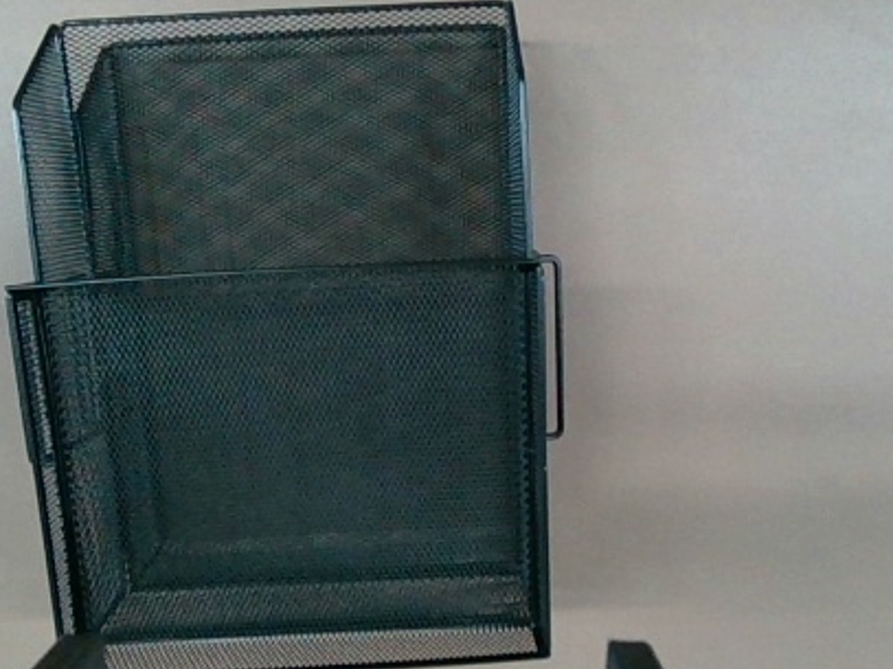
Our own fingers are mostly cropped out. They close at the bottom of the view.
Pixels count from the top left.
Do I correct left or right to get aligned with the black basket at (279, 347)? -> left
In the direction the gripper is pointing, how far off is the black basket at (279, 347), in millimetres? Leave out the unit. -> 383
